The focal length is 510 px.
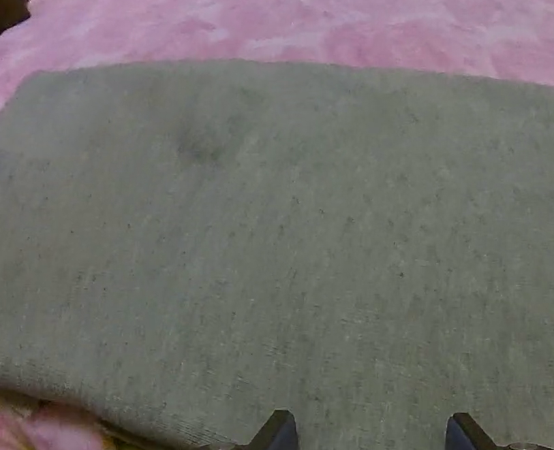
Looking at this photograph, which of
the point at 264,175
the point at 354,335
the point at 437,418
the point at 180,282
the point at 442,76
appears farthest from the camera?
the point at 442,76

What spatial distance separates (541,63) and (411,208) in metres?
0.217

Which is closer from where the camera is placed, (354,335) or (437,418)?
(437,418)

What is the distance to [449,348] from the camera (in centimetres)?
16.7

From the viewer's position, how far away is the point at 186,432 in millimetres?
163

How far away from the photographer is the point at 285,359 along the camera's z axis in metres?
0.176

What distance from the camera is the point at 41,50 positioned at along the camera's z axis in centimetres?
52.2

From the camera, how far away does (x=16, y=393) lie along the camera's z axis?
20.5cm

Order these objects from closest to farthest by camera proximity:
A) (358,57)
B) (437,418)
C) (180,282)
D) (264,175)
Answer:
(437,418), (180,282), (264,175), (358,57)

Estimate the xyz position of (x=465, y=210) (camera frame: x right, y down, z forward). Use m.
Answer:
(0.079, -0.008, 0.205)

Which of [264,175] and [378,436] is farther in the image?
[264,175]

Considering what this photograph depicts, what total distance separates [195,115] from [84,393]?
16.2 cm

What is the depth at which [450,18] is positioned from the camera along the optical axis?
0.407 metres

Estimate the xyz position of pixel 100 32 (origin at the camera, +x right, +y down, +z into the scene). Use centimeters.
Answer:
(-20.1, -21.5, 51.3)

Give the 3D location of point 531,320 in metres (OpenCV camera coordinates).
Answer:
(0.092, 0.034, 0.166)

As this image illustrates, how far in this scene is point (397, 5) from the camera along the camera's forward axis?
440 mm

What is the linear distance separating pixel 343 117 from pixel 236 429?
6.49 inches

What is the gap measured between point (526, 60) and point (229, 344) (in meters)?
0.306

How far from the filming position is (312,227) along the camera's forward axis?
21.4cm

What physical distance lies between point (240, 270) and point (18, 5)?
2.366 ft

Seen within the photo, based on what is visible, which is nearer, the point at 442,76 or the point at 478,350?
the point at 478,350

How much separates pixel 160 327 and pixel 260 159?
0.319 ft

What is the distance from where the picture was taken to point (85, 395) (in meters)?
0.180
